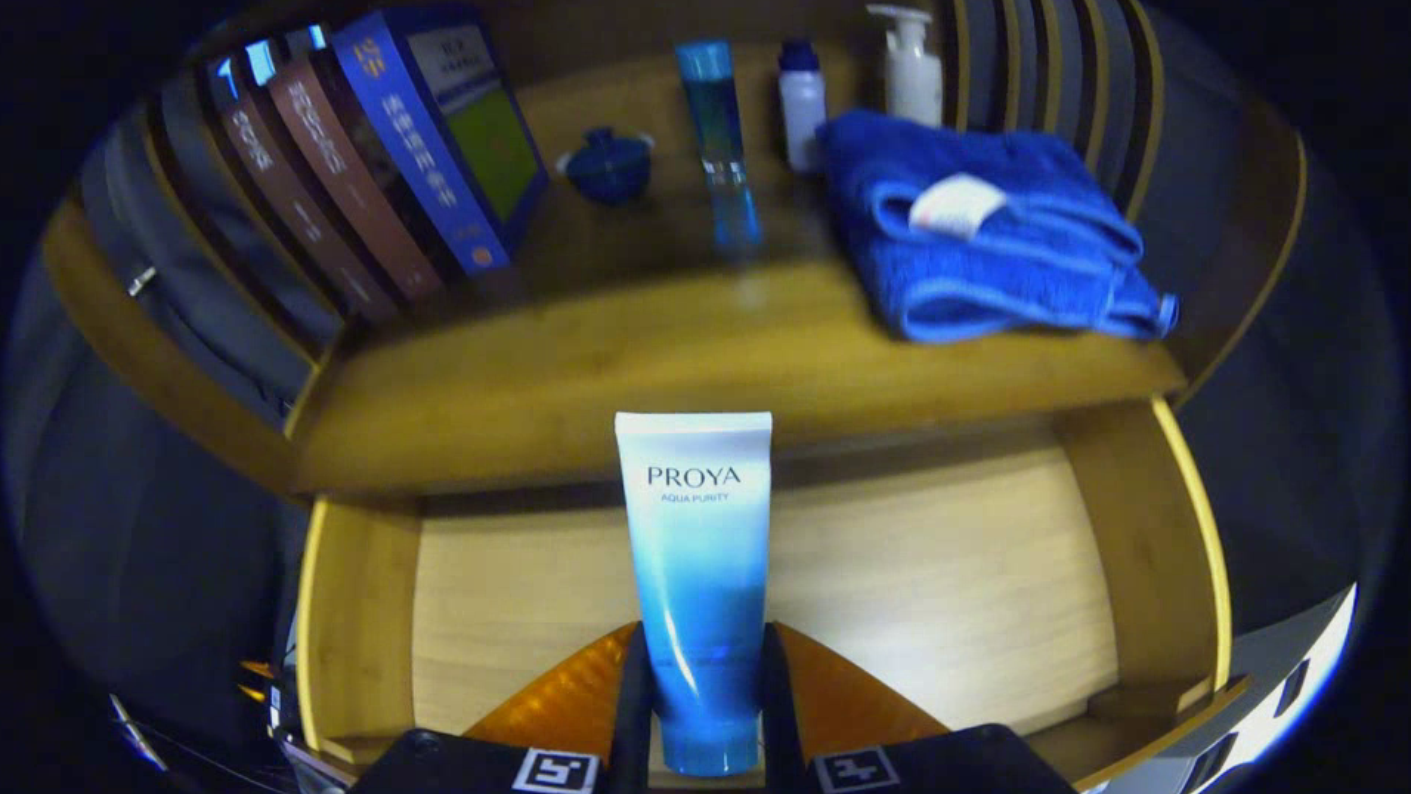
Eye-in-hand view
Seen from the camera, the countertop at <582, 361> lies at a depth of 9.4 inches.
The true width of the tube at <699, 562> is 1.4 inches.
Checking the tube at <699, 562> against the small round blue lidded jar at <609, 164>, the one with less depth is the tube.
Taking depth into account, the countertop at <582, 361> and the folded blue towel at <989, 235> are 8.3 inches apart.
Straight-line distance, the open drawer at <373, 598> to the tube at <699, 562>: 10.7 inches.
